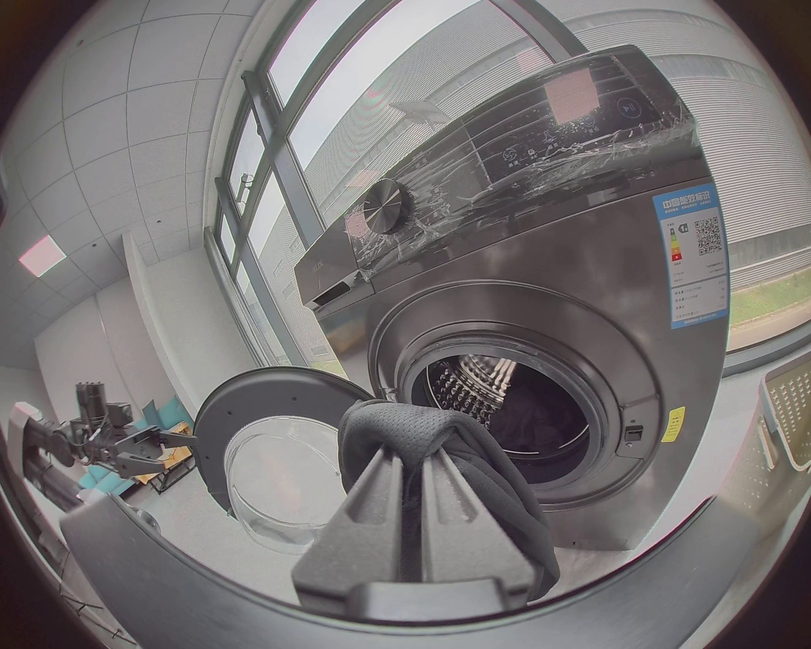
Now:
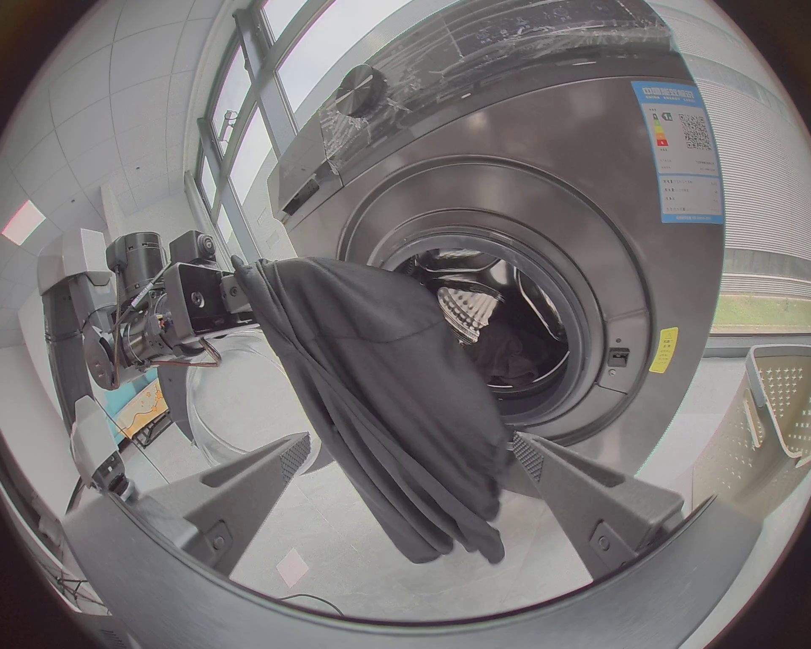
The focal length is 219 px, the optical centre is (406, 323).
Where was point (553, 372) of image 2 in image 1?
[576, 439]
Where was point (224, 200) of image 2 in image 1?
[242, 256]
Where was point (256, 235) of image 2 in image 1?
[273, 288]
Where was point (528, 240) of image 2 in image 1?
[549, 348]
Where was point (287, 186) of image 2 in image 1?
[317, 280]
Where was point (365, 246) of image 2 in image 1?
[395, 344]
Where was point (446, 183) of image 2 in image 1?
[474, 300]
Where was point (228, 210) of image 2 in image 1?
[247, 265]
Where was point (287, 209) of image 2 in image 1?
[317, 301]
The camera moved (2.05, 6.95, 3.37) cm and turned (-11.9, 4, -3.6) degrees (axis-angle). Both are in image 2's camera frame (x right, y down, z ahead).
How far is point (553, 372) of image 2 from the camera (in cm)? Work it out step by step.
In image 1: (576, 439)
Lens distortion: too large to triangulate
Depth ≈ 31.0 cm
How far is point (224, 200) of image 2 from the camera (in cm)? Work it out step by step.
In image 1: (242, 256)
Lens distortion: too large to triangulate
Depth ≈ 182.0 cm
